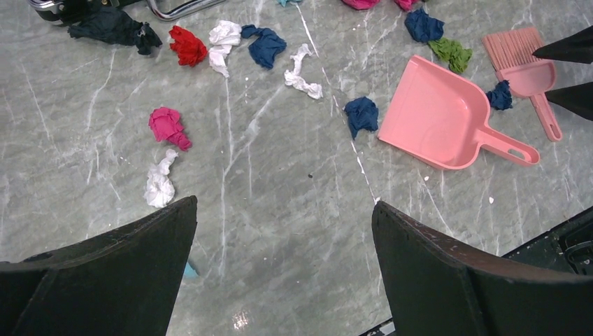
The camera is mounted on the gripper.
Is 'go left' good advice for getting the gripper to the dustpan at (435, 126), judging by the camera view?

No

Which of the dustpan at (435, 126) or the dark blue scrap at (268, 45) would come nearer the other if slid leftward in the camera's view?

The dustpan

